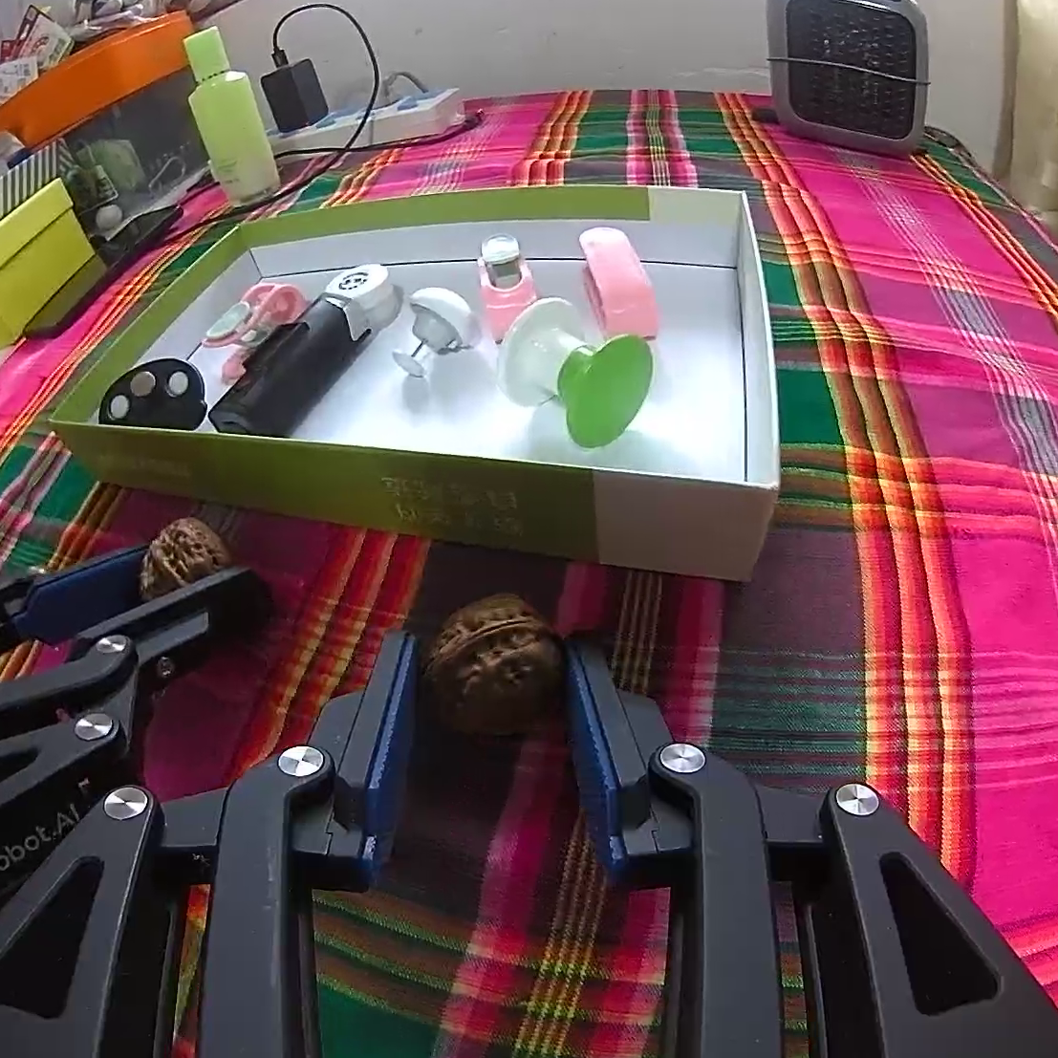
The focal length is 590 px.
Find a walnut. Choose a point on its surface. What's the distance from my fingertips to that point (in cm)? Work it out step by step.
Where the fingertips would meet: pixel (487, 663), depth ≈ 12.9 cm
Walnut: pixel (495, 659), depth ≈ 10.8 cm
Forward = object depth - fingertip depth = 10.8 - 12.9 = -2.1 cm
Right of the fingertips ≈ 0.1 cm
Down from the fingertips ≈ -0.7 cm
Straight-line distance = sqrt(forward^2 + right^2 + down^2) = sqrt((-2.1)^2 + 0.1^2 + (-0.7)^2) = 2.2 cm
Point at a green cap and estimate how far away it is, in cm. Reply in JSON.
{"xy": [203, 47], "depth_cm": 30.0}
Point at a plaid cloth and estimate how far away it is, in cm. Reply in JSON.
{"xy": [967, 573], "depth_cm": 11.5}
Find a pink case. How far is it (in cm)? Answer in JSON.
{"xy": [617, 284], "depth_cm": 17.7}
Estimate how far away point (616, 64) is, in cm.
47.8
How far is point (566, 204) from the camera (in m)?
0.210
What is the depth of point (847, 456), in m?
0.146
